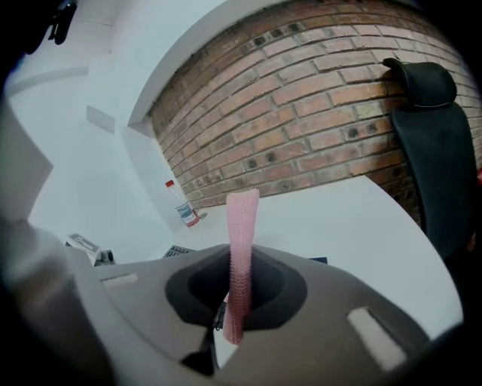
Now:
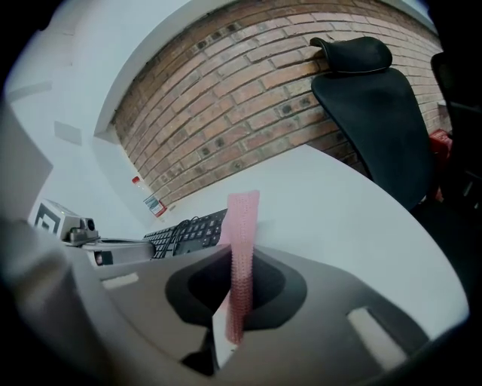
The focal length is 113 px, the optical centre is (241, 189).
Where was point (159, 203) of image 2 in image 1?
[192, 212]
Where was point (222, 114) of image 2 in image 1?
[279, 126]
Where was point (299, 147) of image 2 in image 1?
[357, 177]
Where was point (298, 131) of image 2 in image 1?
[360, 160]
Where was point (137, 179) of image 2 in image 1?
[171, 183]
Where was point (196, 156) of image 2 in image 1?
[240, 167]
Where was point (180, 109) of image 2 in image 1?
[229, 112]
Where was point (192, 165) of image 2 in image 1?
[233, 175]
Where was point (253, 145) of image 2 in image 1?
[309, 166]
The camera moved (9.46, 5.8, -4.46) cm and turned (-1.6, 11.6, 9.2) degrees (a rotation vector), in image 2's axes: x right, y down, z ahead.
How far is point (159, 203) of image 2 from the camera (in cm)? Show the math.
Match in image 1: (192, 212)
Lens distortion: too large to triangulate
Depth by eye: about 42.6 cm
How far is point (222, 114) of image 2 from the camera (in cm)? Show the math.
Match in image 1: (279, 126)
Lens distortion: too large to triangulate
Depth by eye: about 39.4 cm
